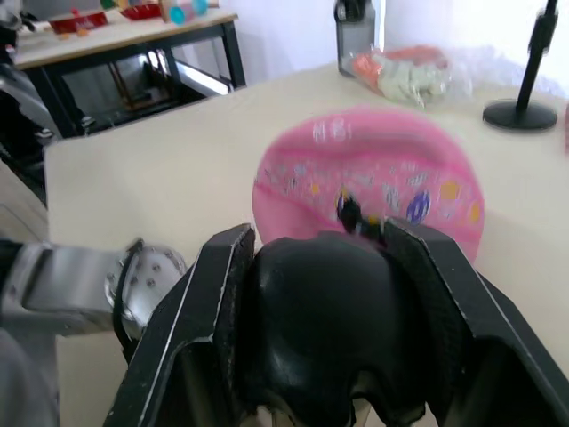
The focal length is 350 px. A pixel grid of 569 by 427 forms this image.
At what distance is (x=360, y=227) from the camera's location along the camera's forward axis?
0.818ft

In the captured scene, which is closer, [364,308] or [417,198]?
[364,308]

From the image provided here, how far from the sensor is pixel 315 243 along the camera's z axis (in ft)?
0.257

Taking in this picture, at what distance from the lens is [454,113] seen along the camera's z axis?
570 millimetres

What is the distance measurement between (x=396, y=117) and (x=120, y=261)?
22.2cm

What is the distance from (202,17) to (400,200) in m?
1.432

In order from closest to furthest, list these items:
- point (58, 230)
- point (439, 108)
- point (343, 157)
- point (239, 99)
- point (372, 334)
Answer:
point (372, 334) → point (343, 157) → point (58, 230) → point (439, 108) → point (239, 99)

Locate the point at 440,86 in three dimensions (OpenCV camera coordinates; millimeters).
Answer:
(254, -205, 566)

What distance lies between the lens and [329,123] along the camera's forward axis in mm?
272

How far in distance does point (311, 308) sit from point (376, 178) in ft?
0.716

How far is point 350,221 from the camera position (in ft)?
0.838

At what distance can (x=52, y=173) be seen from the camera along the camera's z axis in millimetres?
589

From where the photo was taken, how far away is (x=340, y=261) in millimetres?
73

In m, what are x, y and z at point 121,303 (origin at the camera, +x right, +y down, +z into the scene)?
(-0.106, 0.060, 0.226)

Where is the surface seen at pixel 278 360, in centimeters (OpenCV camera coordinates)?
(-0.1, 2.6, 6.0)

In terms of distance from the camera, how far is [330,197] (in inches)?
11.36

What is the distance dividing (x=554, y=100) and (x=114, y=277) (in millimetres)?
674

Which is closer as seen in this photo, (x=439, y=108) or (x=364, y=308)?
(x=364, y=308)

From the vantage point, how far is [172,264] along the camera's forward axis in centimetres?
25.3

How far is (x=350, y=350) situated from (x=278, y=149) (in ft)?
0.817

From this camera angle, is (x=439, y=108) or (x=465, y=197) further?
(x=439, y=108)

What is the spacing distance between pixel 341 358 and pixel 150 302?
0.651 ft

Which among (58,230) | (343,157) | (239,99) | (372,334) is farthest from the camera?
(239,99)
